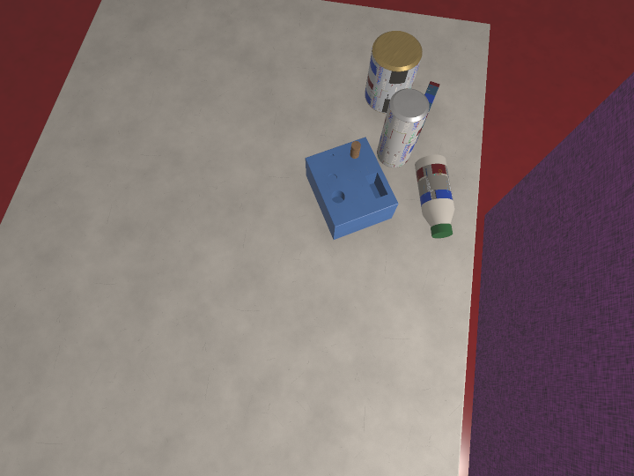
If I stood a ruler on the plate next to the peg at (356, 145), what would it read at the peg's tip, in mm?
27

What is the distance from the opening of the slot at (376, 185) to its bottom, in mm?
36

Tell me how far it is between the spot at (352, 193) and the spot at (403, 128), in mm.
112

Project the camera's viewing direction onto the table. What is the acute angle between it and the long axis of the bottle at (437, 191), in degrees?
3

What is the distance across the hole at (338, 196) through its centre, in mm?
19

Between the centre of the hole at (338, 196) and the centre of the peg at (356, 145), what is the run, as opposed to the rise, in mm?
72

